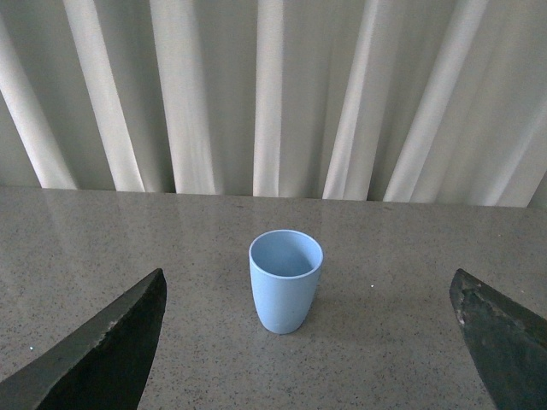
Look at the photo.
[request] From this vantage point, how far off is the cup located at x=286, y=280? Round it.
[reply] Around 13 in.
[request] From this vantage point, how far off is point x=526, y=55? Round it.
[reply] Around 21 in.
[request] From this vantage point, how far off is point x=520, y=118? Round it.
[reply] Around 23 in.
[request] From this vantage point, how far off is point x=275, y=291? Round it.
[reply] Around 13 in.
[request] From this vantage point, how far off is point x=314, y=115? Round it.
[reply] Around 24 in.
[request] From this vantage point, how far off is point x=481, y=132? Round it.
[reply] Around 24 in.
